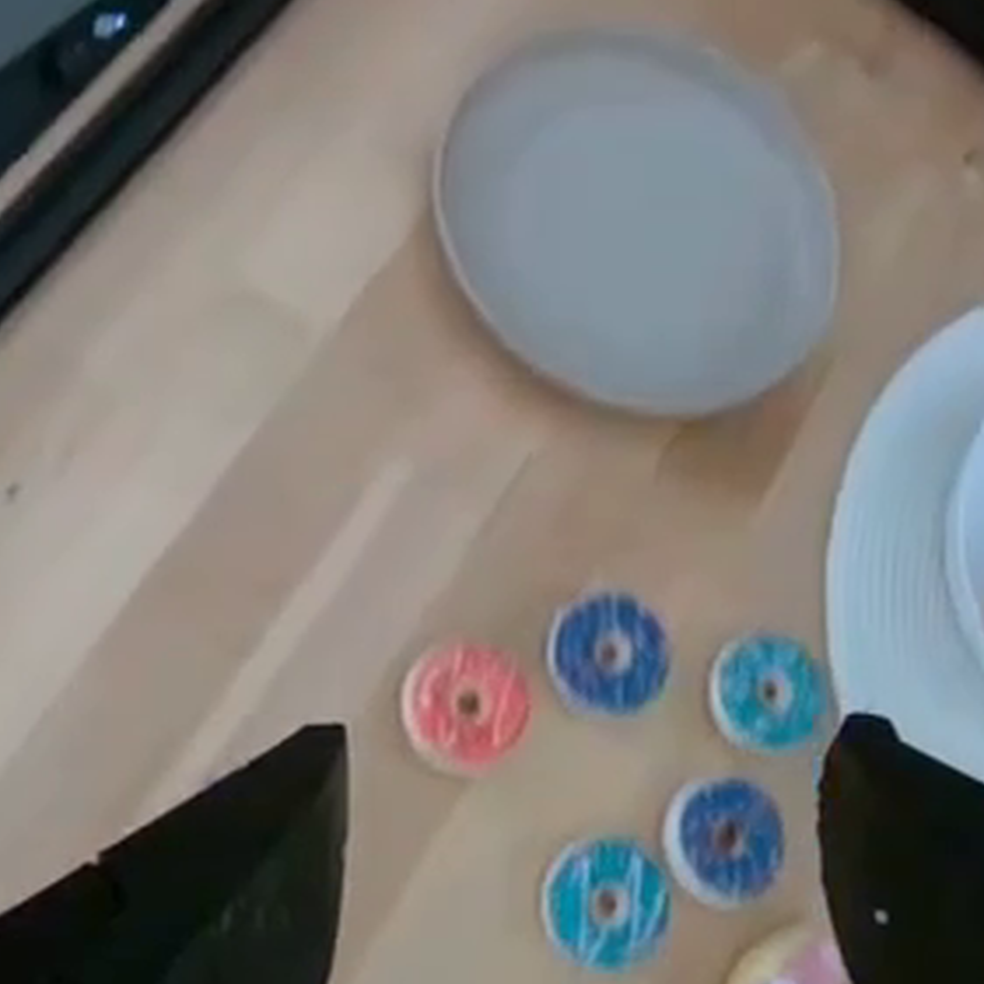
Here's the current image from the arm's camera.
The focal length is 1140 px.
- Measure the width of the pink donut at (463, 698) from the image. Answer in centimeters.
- 4.6cm.
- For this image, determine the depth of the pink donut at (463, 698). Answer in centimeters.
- 42.5cm.
